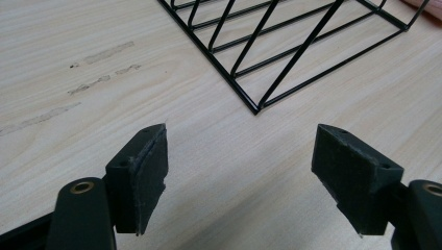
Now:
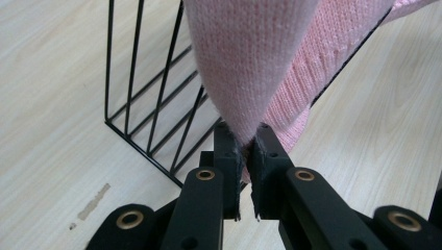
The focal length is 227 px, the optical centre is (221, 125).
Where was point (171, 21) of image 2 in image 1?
out of view
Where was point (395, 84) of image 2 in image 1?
out of view
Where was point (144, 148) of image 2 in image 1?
[187, 25]
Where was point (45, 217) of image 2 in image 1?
[51, 48]
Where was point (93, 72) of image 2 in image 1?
out of view
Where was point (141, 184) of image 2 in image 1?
[169, 53]
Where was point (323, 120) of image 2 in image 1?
[423, 64]
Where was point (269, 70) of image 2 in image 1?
out of view
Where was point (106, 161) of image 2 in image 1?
[140, 24]
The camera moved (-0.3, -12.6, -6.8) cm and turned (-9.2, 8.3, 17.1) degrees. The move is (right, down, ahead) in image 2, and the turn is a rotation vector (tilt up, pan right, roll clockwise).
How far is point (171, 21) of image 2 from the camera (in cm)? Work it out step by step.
Match in image 1: out of view, so can't triangulate
Depth by eye ≈ 31.8 cm
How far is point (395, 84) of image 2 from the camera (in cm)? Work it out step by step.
Match in image 1: out of view, so can't triangulate
Depth by eye ≈ 30.1 cm
